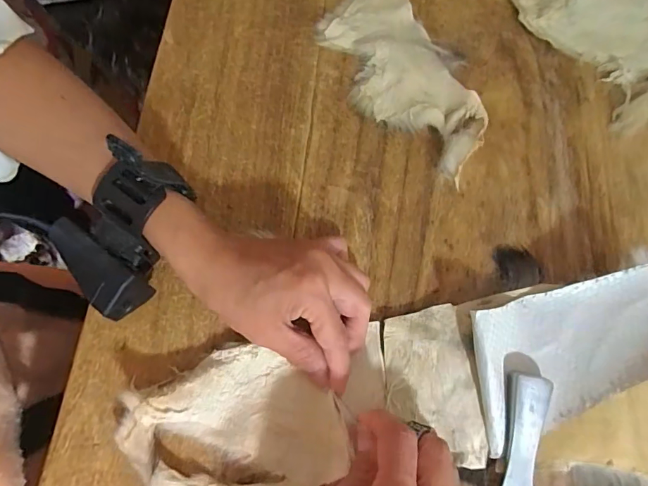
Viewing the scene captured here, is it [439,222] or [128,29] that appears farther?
[128,29]

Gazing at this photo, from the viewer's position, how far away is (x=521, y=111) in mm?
356

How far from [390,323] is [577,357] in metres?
0.119

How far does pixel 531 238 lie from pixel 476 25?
0.201 metres

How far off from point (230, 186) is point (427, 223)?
0.150 m

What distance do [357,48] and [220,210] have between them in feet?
0.588

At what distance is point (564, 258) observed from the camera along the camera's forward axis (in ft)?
1.036

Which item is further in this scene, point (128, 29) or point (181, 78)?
point (128, 29)

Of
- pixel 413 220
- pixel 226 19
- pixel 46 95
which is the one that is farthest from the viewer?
pixel 226 19

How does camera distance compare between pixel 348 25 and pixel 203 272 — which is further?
pixel 348 25

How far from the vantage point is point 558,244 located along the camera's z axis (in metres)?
0.320

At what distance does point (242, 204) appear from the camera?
315mm

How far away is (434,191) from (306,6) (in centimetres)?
20.2

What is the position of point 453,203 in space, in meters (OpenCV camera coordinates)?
(0.099, -0.030, 0.324)

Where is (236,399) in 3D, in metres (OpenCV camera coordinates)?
(-0.054, 0.096, 0.268)

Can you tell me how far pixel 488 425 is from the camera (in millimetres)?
267

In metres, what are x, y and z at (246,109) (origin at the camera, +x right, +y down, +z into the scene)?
(-0.061, -0.106, 0.335)

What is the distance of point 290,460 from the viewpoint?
0.261 metres

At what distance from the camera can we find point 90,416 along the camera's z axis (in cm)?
26.6

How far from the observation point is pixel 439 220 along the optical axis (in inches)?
12.58

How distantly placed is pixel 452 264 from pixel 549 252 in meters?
0.075

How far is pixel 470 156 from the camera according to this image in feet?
1.082

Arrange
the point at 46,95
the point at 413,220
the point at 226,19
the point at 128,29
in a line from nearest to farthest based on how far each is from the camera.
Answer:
the point at 46,95, the point at 413,220, the point at 226,19, the point at 128,29
